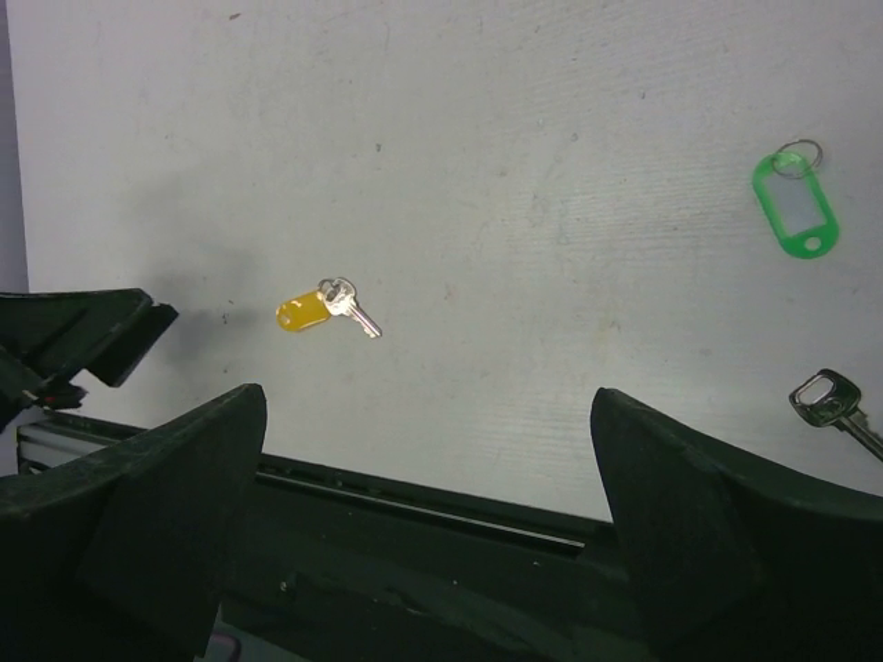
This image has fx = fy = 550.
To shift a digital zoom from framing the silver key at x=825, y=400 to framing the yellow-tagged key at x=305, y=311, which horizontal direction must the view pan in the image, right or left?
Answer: left
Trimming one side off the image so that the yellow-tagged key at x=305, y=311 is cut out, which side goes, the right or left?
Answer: left
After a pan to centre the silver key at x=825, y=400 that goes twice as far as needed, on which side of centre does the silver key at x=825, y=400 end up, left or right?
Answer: left
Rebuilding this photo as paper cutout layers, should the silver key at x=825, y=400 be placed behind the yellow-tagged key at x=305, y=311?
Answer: no
